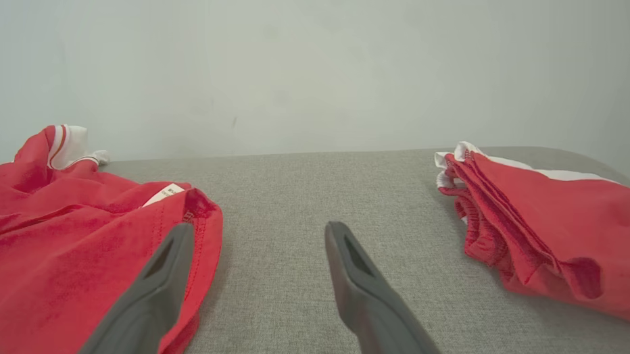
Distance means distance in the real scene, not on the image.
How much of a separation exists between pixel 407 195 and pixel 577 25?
1.375 ft

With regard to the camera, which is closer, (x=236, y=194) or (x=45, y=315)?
(x=45, y=315)

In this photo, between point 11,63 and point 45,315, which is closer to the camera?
point 45,315

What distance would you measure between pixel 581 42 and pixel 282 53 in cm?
43.0

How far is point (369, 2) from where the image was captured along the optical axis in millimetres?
505

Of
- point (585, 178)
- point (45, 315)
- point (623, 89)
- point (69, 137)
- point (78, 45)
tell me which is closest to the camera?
point (45, 315)

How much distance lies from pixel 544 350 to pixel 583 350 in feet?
0.068

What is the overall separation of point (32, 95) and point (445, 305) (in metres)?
0.697

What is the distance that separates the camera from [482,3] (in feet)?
1.677

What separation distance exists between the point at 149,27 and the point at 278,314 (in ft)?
1.631

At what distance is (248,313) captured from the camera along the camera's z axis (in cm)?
19.0

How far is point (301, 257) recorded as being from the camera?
0.769ft

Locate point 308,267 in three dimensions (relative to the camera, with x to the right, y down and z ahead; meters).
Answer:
(-0.004, 0.063, 0.226)

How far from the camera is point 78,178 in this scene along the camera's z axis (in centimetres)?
29.6

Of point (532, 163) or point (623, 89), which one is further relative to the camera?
point (623, 89)

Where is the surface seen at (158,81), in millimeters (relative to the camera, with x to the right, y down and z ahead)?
(-255, -157, 533)

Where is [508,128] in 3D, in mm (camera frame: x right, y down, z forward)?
(309, -76, 581)

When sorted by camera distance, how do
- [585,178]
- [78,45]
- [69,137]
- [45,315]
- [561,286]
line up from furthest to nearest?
[78,45] → [69,137] → [585,178] → [561,286] → [45,315]

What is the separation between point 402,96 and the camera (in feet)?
1.831

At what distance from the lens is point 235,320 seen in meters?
0.185

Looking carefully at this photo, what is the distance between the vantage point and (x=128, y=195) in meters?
0.250

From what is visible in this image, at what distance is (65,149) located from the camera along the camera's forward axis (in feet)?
1.220

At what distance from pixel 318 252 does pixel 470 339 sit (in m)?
0.108
